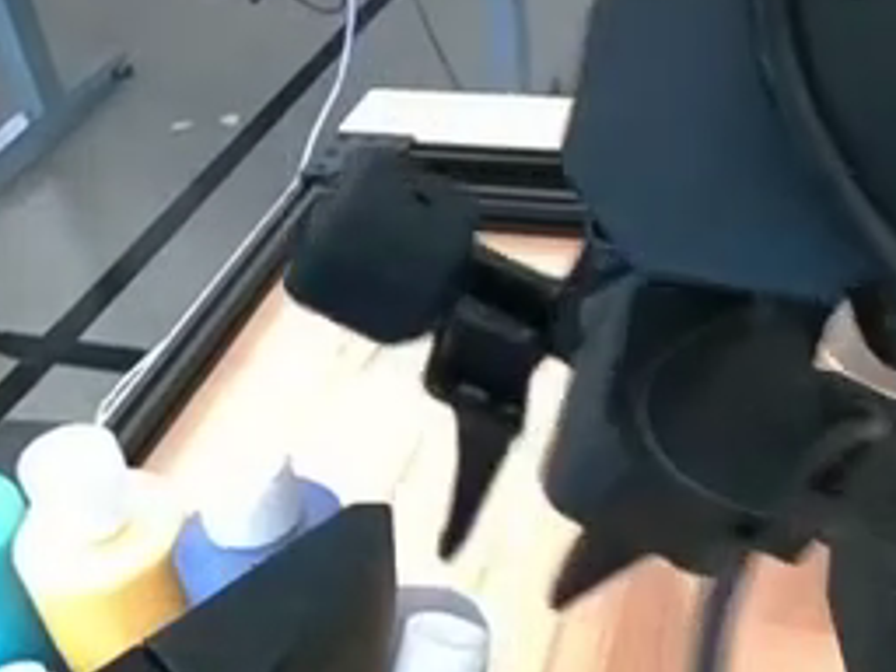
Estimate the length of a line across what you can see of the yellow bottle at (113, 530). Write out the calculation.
True span ~ 4.5 cm
Endpoints: (23, 576), (173, 501)
Apparent span = sqrt((173 - 23)**2 + (576 - 501)**2) = 168 px
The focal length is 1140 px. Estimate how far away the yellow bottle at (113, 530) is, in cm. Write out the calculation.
Distance = focal length * true span / apparent span = 1140 * 4.5 / 168 = 30.5 cm
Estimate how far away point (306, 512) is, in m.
0.318
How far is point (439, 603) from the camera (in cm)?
37.3
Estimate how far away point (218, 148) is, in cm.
262.9
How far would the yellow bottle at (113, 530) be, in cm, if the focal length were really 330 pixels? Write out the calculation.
Distance = focal length * true span / apparent span = 330 * 4.5 / 168 = 8.8 cm
